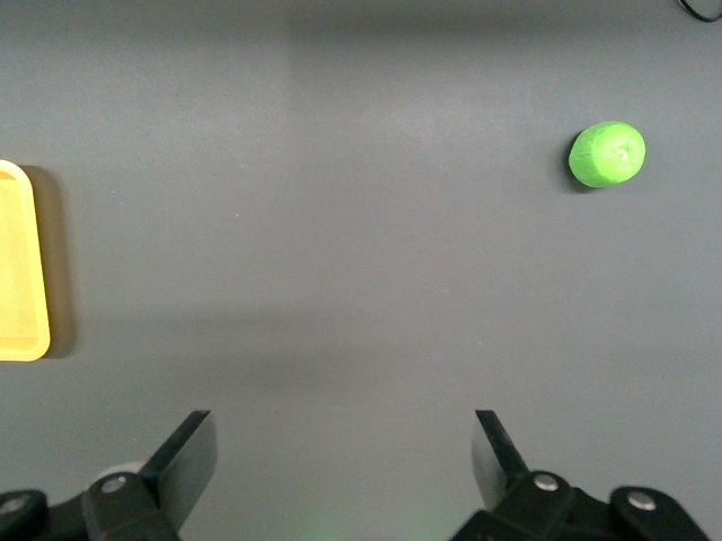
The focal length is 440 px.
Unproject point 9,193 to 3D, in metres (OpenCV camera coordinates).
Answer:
(-0.459, -0.102, 0.560)

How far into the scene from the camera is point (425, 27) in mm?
514

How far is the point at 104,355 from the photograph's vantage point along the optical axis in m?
0.603

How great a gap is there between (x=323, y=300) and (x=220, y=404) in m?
0.212

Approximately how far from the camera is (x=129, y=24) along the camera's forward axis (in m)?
0.519

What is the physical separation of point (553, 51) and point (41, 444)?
87.6 centimetres

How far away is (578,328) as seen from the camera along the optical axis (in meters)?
0.581

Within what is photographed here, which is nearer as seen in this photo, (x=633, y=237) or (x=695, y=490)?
(x=633, y=237)

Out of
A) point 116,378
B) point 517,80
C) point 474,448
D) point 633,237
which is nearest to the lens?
point 474,448

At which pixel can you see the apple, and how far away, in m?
[608, 153], 0.478 m

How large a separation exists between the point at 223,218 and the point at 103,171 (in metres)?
0.164

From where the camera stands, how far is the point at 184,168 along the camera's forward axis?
0.551 m

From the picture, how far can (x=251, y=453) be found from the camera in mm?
628

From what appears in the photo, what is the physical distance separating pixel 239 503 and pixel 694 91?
819mm

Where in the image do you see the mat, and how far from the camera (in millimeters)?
(341,438), 620 millimeters

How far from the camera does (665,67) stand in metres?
0.517

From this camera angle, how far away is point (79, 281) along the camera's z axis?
1.911 feet

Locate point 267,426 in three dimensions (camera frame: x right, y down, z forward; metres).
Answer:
(-0.136, 0.220, 0.619)

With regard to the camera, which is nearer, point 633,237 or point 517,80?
point 517,80
